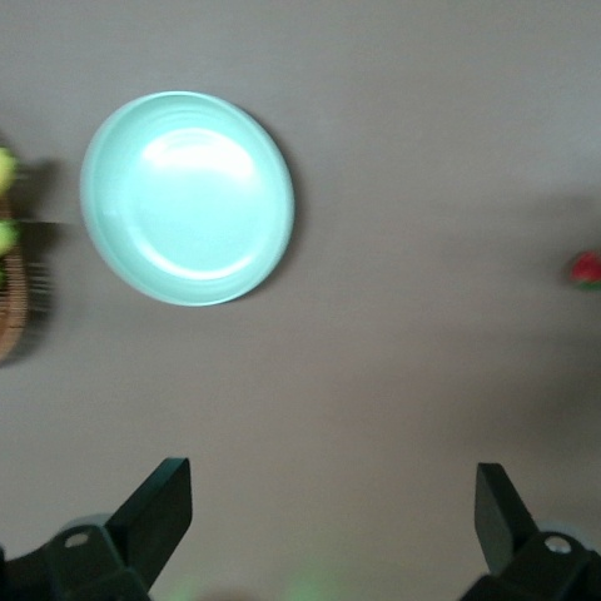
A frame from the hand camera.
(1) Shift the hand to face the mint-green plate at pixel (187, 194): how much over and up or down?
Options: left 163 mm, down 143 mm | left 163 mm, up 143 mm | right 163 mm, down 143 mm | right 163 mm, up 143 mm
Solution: left 163 mm, up 143 mm
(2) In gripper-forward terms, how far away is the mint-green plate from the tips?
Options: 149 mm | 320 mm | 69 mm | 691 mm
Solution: 320 mm
